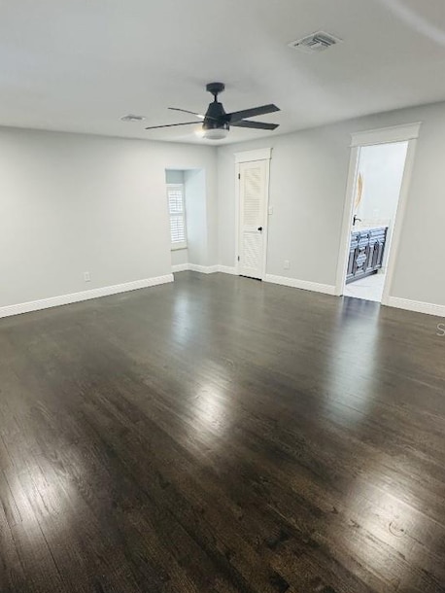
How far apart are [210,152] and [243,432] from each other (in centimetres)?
596

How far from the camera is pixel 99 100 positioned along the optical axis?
11.7 feet

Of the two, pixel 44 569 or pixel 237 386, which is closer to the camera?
pixel 44 569

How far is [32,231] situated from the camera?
193 inches

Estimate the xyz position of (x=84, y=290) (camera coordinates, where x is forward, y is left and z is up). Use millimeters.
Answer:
(5587, 2329, 72)

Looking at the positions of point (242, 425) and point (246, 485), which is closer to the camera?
point (246, 485)

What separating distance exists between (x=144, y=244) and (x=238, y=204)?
201 centimetres

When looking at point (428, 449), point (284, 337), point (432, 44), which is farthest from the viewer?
point (284, 337)

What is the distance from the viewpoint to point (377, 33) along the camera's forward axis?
7.99ft

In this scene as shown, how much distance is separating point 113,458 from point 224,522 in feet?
2.70

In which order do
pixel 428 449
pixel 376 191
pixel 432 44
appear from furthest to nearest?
pixel 376 191
pixel 432 44
pixel 428 449

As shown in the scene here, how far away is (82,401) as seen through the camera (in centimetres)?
264

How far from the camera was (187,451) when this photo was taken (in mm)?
2099

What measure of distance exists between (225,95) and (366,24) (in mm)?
1625

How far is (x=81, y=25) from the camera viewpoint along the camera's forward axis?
84.6 inches

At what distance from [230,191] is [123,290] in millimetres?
2872

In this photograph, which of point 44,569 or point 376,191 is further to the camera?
point 376,191

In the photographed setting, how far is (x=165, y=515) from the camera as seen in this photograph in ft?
5.36

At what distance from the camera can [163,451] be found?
2.09 metres

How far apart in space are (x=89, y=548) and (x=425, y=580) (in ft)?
4.82

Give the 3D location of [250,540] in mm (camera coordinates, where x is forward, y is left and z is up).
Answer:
(1519, -128, -1160)

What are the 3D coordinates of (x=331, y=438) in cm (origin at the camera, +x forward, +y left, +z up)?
(224, -72, -96)

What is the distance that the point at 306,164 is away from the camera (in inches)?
225
